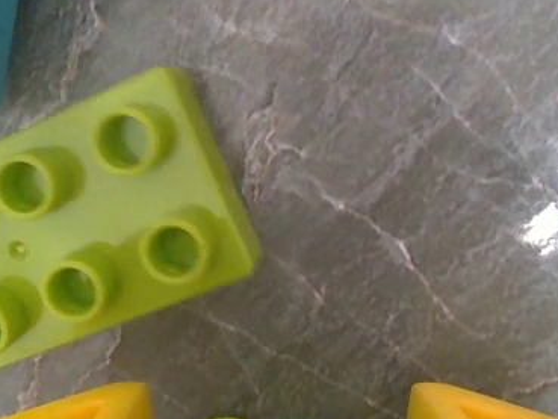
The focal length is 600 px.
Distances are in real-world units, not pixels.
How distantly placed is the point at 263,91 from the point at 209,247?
2.5cm

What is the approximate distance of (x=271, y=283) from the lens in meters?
0.09

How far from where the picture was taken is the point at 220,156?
0.290ft

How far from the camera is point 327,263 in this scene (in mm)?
92

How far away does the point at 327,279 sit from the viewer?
0.303 feet

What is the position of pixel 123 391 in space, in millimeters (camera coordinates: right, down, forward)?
(-22, 26, 86)

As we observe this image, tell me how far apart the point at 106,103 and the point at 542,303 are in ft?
0.23

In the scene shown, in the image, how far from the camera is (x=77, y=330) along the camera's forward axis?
3.49 inches

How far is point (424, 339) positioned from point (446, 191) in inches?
0.92

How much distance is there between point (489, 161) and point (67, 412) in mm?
68

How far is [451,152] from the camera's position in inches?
3.39

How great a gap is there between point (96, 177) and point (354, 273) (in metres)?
0.04

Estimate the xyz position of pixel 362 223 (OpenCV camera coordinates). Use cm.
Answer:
(1.2, 0.2, 9.0)

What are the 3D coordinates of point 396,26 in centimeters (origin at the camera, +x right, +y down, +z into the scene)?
(1.7, -2.6, 8.4)

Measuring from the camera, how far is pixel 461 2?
8.2cm

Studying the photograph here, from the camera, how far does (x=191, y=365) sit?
0.323 feet

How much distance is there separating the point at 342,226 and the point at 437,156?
1.7 centimetres

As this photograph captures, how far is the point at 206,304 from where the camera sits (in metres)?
0.10
